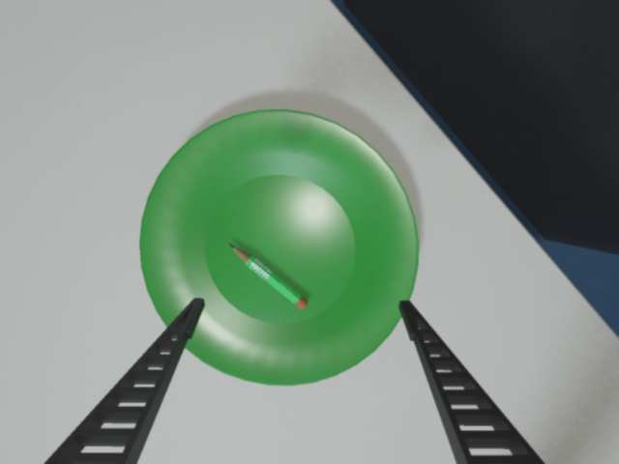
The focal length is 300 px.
Q1. How far back from the lens is the plate at (293, 227) (cm)? Just the number.
A1. 27.7

Q2. How far back from the lens is the point at (478, 290) (cm)? Just the number.
A2. 27.9

Q3. How far back from the lens is the pencil at (272, 278) (cm)? Just the number.
A3. 27.4

Q4. How far back from the lens is the point at (288, 228) (cm)? Just the number.
A4. 27.7

Q5. How far back from the lens is the point at (355, 136) (cm)? Just the number.
A5. 24.6

Q6. How far back from the lens is the point at (257, 121) (cm)? Just the number.
A6. 25.1

Q7. What's the distance from my viewpoint to the point at (285, 441) (cm)? Just the number.
A7. 30.7

Q8. I'd like the distance from the camera to the point at (229, 168). (in cm) Just the number.
A8. 26.8

